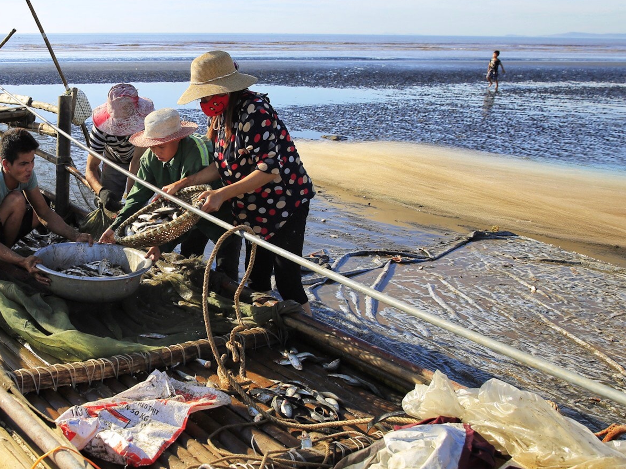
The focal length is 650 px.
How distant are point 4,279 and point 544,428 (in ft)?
11.7

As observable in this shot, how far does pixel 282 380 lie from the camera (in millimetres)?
3626

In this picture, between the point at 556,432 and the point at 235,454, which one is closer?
the point at 556,432

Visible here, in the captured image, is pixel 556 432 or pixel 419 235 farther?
pixel 419 235

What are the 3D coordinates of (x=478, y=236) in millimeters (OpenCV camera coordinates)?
(1880, 15, 7604)

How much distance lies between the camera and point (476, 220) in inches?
343

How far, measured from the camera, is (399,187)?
1039 centimetres

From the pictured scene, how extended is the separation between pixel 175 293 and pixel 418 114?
15361mm

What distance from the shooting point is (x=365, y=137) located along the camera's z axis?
49.1 ft

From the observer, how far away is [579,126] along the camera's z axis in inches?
673

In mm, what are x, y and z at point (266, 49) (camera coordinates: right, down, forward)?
(-4258, -16859, 58492)

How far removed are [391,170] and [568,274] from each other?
17.0ft

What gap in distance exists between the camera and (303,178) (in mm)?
4075

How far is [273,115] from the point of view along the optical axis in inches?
150

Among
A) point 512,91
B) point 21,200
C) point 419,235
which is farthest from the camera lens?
point 512,91

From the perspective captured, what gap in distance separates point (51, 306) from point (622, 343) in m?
4.24

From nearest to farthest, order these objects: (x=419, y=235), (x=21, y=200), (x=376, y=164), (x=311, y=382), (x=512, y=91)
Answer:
(x=311, y=382) < (x=21, y=200) < (x=419, y=235) < (x=376, y=164) < (x=512, y=91)

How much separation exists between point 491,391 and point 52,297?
2.73 m

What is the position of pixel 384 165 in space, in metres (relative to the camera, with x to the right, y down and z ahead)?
(1.27, -1.24, 11.79)

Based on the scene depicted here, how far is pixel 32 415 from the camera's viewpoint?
9.12 ft

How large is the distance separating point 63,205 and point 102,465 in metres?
3.83

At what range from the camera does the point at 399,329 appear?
17.5ft

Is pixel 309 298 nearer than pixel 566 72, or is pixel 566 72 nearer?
pixel 309 298
